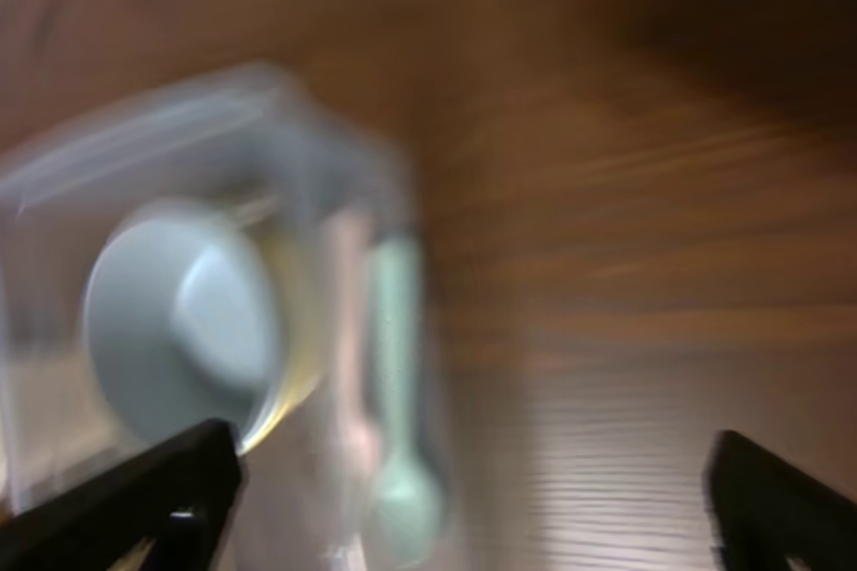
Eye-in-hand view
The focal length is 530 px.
What's the horizontal offset of the pale green utensil at column 408, row 495 from the tool tip in this view? No need to be exact.
It's 0.03m left.
Looking at the wrist camera feed, what's the up/down separation between the pale green utensil at column 408, row 495 and the gripper's pointing line? No need to be exact.
A correction of 0.14m down.
How far must I push the gripper forward so the fingertips line up with the pale green utensil at column 408, row 495? No need to be exact.
Around 0.13m forward.
